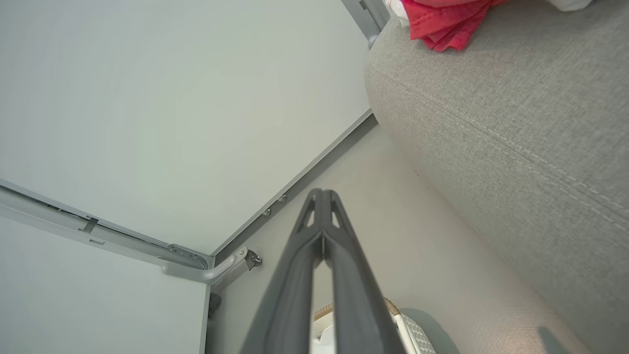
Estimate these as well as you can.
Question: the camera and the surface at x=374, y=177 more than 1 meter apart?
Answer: nope

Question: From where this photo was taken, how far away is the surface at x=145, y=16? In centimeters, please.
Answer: roughly 49.6 centimeters

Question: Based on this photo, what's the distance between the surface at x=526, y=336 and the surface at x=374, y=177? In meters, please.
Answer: roughly 0.443 meters

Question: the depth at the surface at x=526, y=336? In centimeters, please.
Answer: roughly 33.7 centimeters

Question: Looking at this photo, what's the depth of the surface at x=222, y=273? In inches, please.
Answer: roughly 33.3 inches

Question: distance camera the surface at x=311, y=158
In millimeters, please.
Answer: roughly 804 millimeters

